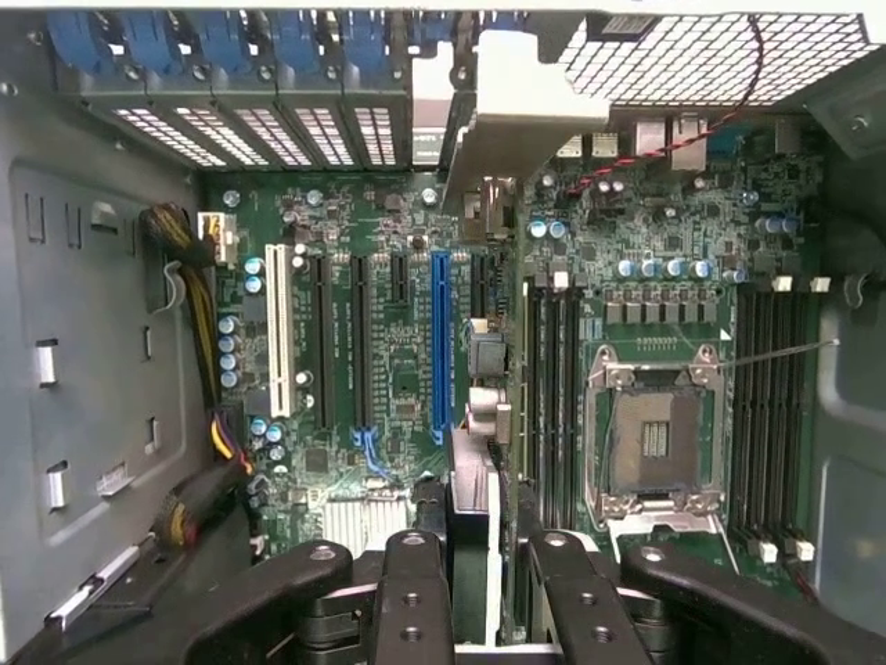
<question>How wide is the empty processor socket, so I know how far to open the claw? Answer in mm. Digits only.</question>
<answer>48</answer>
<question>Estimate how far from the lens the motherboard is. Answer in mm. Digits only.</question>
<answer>281</answer>
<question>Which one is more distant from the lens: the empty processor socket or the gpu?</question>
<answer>empty processor socket</answer>
